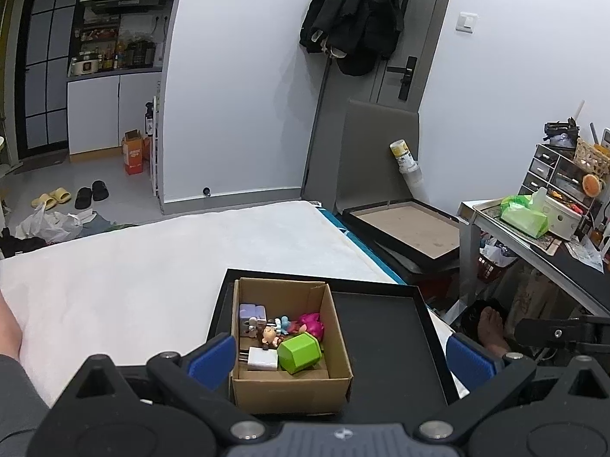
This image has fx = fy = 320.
- What's the distance from my viewpoint to the pale purple cube?
- 0.490 metres
- Distance from the black tray at (389, 343) to the pink toy at (312, 323)?
- 0.156 metres
- From the camera, how far is the pink toy?
- 0.513 metres
- Do you know how wide the green block is?
- 0.066 metres
- Find which of the bed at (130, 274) and the green block lies farther from the camera.
- The bed
